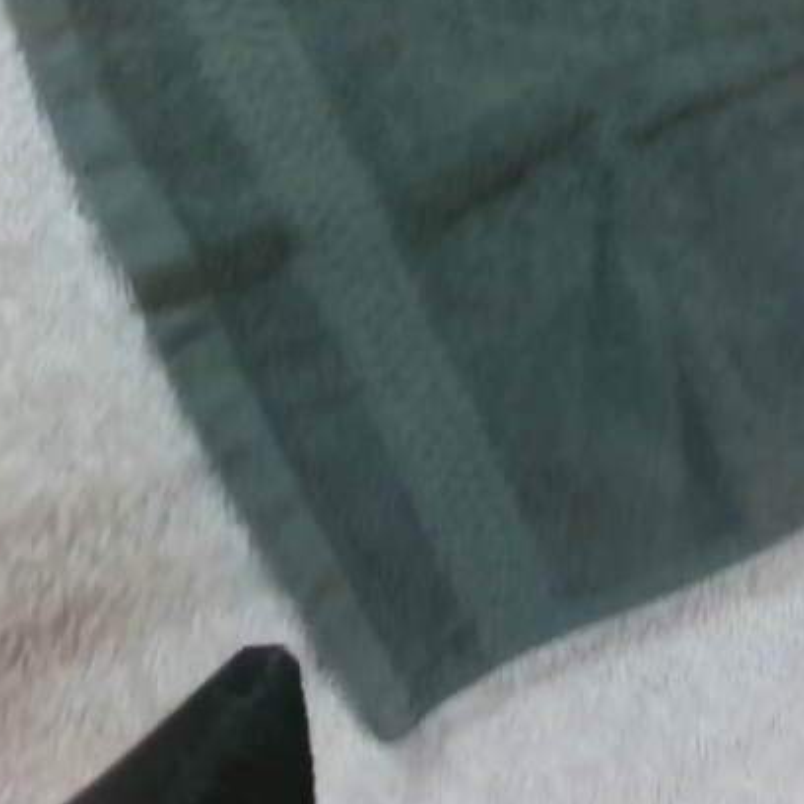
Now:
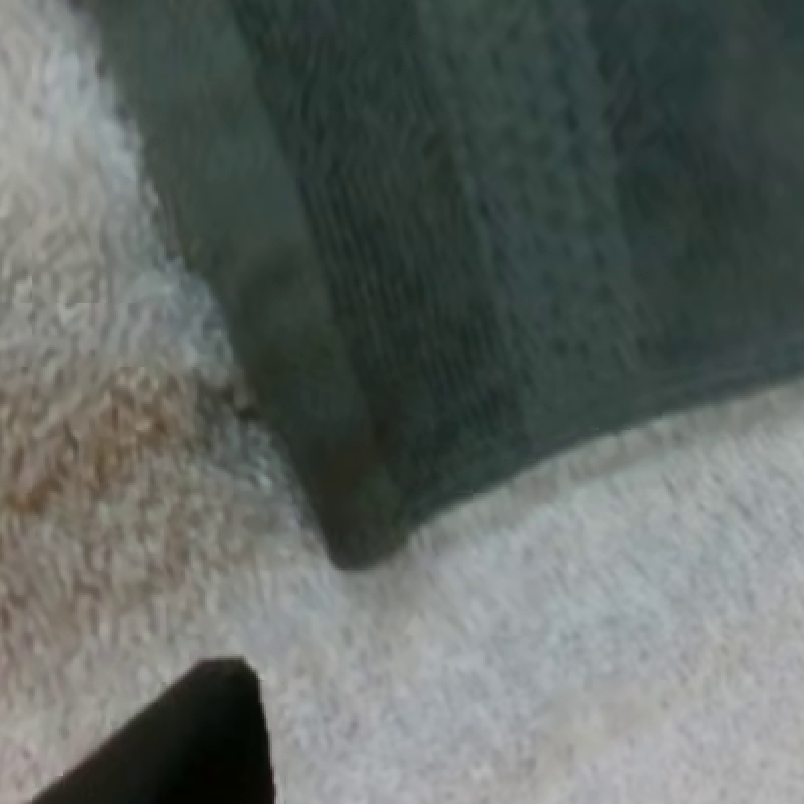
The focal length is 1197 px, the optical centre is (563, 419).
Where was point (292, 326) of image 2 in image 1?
[334, 612]
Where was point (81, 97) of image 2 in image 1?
[216, 517]
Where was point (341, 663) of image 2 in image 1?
out of view
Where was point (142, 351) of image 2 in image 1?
[258, 637]
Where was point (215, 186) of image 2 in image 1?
[285, 547]
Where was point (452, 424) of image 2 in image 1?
[436, 654]
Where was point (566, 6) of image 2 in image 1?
[464, 417]
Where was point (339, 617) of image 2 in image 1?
[387, 776]
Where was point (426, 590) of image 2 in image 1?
[438, 757]
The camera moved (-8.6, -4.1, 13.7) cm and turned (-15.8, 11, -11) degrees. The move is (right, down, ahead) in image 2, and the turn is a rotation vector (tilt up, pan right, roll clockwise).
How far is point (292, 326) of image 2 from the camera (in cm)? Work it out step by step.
Same point in image 1: (334, 612)
Lens distortion: small
With the camera's turn undone = (334, 612) rotated by (15.8, -11, 11) degrees = (81, 209)
Disparity in x = 81 − 292 = -211 px
Pixels from centre = 81 − 563 = -482 px
Depth = (focal length × move right − pixels from centre × move ahead) / disparity = (1197 × (-8.6) − (-482) × 13.7) / (-211) = (-10294.2 − (-6603.4)) / (-211) = -3690.8 / (-211) = 17.5 cm
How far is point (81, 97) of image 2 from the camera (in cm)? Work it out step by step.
Same point in image 1: (216, 517)
Lens distortion: small
With the camera's turn undone = (216, 517) rotated by (15.8, -11, 11) degrees = (-44, 79)
Disparity in x = -44 − 81 = -125 px
Pixels from centre = -44 − 563 = -607 px
Depth = (focal length × move right − pixels from centre × move ahead) / disparity = (1197 × (-8.6) − (-607) × 13.7) / (-125) = (-10294.2 − (-8315.9)) / (-125) = -1978.3 / (-125) = 15.8 cm
